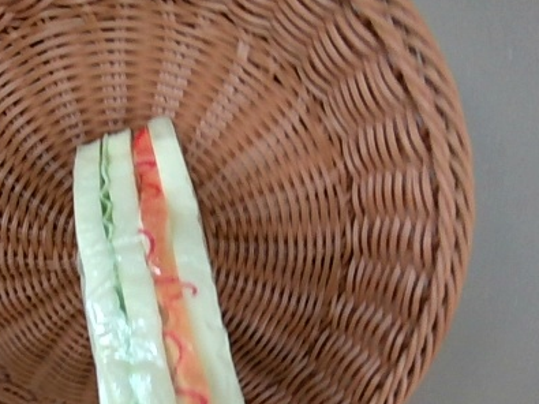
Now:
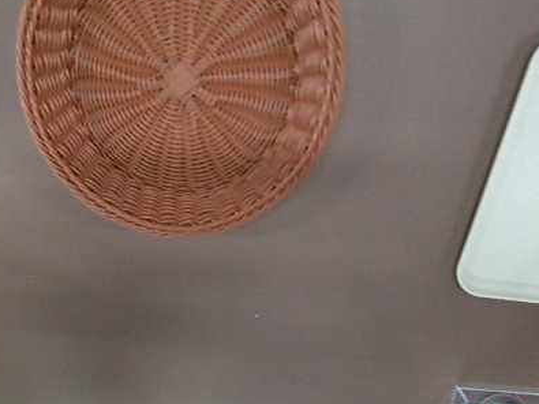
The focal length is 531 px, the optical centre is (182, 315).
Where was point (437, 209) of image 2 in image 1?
out of view
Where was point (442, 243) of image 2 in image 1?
out of view
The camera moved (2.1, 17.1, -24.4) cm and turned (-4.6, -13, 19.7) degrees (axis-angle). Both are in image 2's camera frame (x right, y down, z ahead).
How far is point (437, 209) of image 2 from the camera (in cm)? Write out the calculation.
Match in image 1: out of view, so can't triangulate
Depth ≈ 54.9 cm
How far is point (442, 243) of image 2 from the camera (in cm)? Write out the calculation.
Match in image 1: out of view, so can't triangulate
Depth ≈ 56.6 cm
